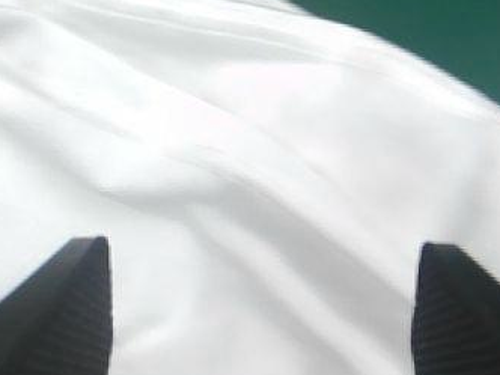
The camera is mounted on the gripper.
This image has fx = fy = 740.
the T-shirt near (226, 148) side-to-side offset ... 11 mm left
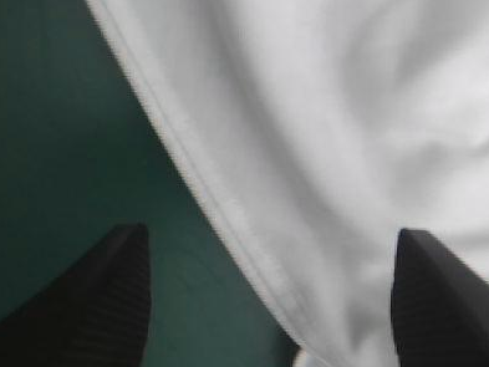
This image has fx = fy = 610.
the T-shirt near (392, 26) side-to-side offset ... 36 mm right
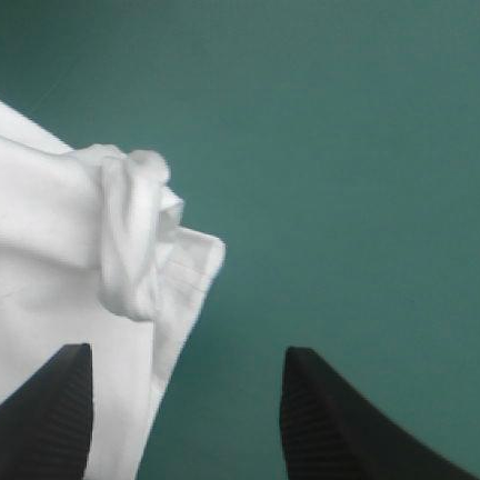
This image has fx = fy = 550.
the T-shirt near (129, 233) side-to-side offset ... 17 mm left
